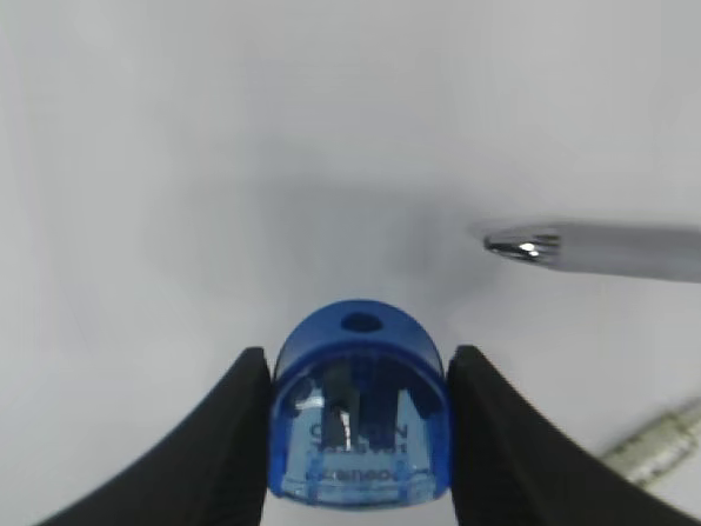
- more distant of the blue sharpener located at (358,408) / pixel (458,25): pixel (458,25)
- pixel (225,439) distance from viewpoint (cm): 8.4
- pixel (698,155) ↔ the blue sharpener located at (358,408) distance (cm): 9.6
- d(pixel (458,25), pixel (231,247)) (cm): 7.3
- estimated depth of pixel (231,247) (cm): 14.2
